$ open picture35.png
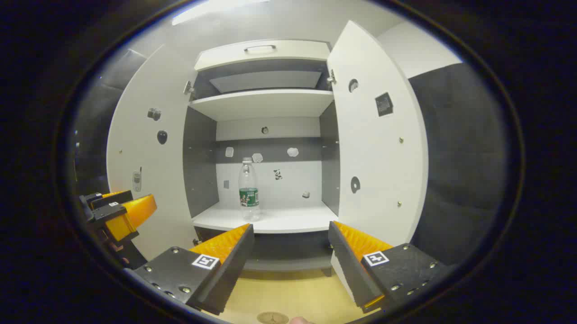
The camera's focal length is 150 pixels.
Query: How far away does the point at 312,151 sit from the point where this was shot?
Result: 65.5 cm
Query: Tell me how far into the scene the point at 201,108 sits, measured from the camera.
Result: 43.4 cm
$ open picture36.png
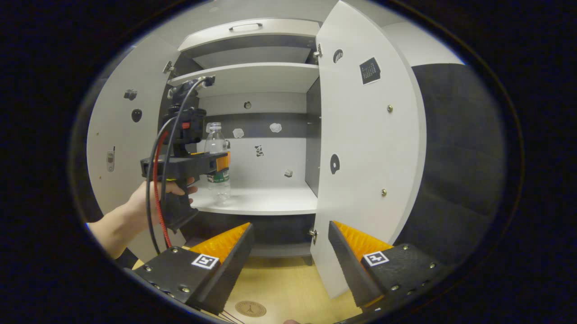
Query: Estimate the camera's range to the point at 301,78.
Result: 40.7 cm
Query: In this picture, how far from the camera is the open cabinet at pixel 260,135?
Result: 59.0 cm
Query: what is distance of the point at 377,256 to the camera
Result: 6.1 cm
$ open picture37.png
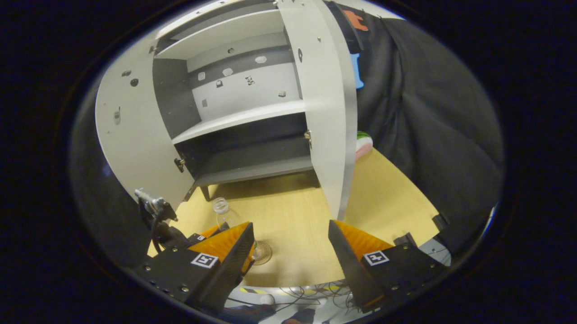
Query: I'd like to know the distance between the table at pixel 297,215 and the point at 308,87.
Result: 43.3 cm
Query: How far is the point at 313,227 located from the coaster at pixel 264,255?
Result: 18.2 cm
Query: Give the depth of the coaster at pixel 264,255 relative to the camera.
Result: 33.4 cm
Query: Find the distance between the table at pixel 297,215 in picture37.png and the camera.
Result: 46.5 cm
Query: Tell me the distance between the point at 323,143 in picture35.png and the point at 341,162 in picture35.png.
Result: 25.9 cm
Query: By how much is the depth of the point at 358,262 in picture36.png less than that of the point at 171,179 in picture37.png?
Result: 31.3 cm
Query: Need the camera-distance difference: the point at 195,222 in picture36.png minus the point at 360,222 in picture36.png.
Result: 37.0 cm
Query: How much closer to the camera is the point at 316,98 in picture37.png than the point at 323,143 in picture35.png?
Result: 37.7 cm
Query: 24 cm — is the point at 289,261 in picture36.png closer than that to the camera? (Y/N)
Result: N
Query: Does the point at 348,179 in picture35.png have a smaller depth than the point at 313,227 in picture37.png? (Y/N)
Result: Y
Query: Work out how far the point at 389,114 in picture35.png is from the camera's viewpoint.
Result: 16.5 cm
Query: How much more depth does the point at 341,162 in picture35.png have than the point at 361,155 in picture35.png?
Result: 9.9 cm
